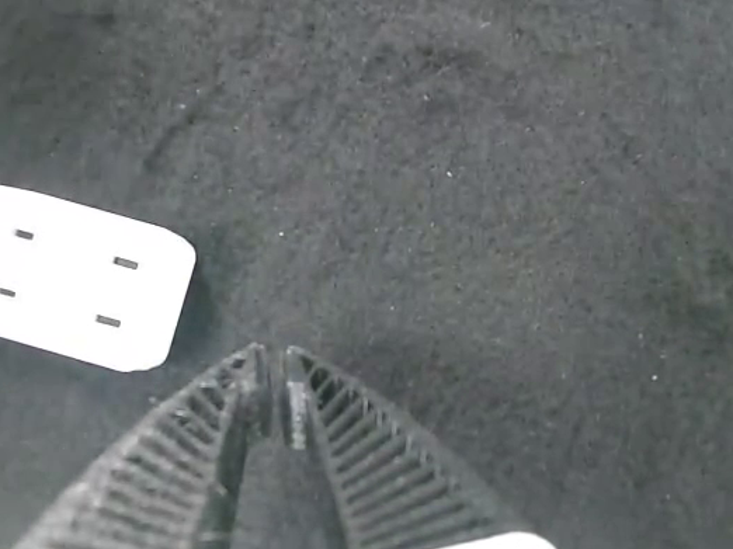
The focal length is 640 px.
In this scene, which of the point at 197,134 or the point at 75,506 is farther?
the point at 197,134

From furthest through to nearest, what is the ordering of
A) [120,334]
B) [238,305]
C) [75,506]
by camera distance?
[238,305] > [120,334] > [75,506]

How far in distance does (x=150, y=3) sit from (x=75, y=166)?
4.3 cm

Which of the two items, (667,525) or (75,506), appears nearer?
(75,506)

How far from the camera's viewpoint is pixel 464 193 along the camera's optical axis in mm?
156

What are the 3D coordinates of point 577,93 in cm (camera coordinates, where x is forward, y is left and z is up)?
(16.1, -5.2, 4.4)

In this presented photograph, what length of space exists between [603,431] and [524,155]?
0.223 ft

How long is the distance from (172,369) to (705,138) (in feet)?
0.461

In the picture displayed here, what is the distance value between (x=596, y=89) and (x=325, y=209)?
0.073 metres

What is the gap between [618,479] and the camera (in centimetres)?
15.2

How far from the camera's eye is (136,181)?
147 millimetres

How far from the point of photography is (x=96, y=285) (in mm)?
127

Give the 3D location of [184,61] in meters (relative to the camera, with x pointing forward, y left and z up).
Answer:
(0.151, 0.043, 0.051)

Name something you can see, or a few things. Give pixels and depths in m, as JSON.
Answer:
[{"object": "white rectangular four-slot socket block", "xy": [55, 275], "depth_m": 0.126}]

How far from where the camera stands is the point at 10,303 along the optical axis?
0.125 metres

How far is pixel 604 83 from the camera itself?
16.2 centimetres

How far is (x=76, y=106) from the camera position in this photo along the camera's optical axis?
14.7 cm

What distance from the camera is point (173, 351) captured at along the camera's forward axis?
0.472ft
